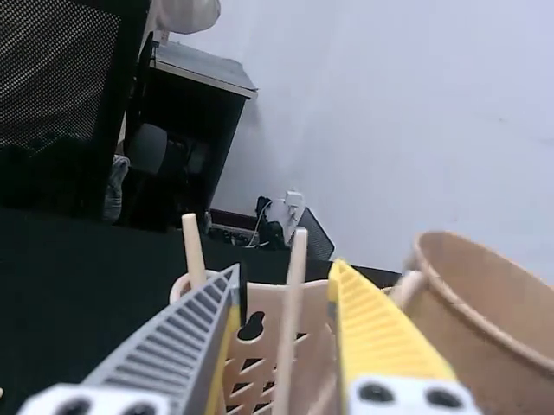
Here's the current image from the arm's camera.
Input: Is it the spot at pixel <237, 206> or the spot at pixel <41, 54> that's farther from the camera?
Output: the spot at pixel <237, 206>
